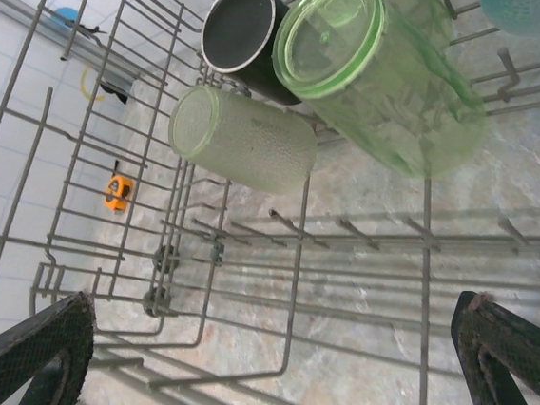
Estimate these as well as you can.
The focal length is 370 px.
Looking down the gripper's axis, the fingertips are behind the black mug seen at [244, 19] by 26.5 centimetres.
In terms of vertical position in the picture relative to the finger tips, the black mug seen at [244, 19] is further up.
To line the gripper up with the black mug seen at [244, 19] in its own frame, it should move 2.2 centimetres left and 5.6 centimetres up.
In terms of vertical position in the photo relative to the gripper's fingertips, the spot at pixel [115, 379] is further down.
